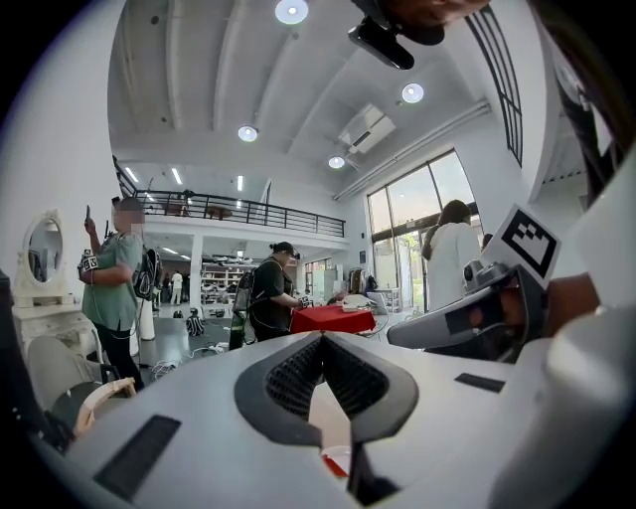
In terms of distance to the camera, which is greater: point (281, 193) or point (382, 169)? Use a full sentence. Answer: Out of point (281, 193) and point (382, 169), the one further from the camera is point (281, 193).
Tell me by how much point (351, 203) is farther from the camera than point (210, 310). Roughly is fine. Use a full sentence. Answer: The offset in depth of point (351, 203) relative to point (210, 310) is 2.2 m.
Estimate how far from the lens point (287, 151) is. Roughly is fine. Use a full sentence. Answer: The distance between the camera and point (287, 151) comes out to 5.0 m.
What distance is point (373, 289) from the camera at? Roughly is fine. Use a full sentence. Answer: From the lens, point (373, 289) is about 4.6 m away.
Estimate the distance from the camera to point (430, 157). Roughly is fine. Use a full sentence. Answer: The estimated depth of point (430, 157) from the camera is 3.4 m.
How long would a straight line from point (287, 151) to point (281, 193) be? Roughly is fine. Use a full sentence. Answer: A string stretched from point (287, 151) to point (281, 193) would measure 1.7 m.
